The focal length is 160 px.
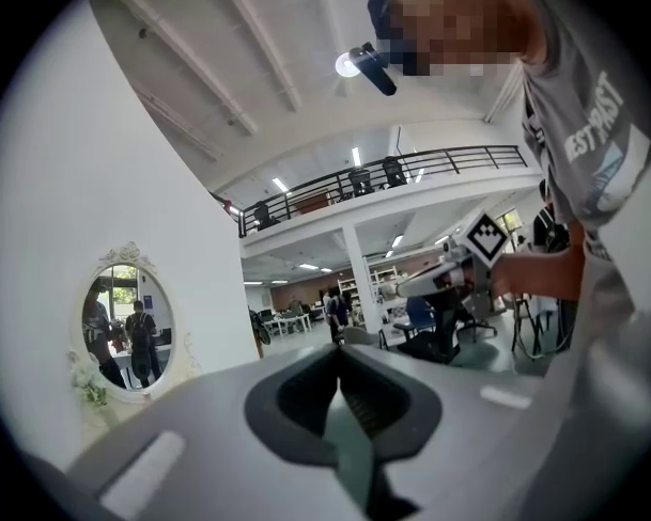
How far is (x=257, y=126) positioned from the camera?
3.63 metres

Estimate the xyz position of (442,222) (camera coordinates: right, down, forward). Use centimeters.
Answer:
(306.6, -103.3, 363.9)

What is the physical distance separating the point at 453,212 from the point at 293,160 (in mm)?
4513

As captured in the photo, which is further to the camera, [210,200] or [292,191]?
[292,191]

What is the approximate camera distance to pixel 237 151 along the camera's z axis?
3891 mm

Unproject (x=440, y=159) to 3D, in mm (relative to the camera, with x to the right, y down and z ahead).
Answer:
(2601, -2352, 2856)

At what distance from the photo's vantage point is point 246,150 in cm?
385.7

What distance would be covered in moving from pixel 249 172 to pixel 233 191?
1197 millimetres

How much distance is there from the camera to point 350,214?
118.13 inches

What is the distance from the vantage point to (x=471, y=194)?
246.9 centimetres

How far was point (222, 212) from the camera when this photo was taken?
1277 mm

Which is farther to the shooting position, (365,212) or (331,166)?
(331,166)

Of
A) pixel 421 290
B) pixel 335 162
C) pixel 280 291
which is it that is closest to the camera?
pixel 421 290

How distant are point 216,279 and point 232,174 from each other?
442.1 cm

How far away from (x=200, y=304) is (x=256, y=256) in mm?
2892

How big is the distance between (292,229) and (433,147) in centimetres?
397.9

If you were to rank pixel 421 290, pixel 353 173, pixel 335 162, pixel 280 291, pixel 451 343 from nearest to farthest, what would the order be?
1. pixel 421 290
2. pixel 451 343
3. pixel 353 173
4. pixel 335 162
5. pixel 280 291

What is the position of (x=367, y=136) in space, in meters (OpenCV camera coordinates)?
(1.102, -3.450, 3.753)

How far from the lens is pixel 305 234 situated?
3.22 metres

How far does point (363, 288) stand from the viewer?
2.75 metres

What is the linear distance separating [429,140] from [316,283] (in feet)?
19.02

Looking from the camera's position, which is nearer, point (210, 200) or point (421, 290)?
point (421, 290)

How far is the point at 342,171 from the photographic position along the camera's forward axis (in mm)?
3331
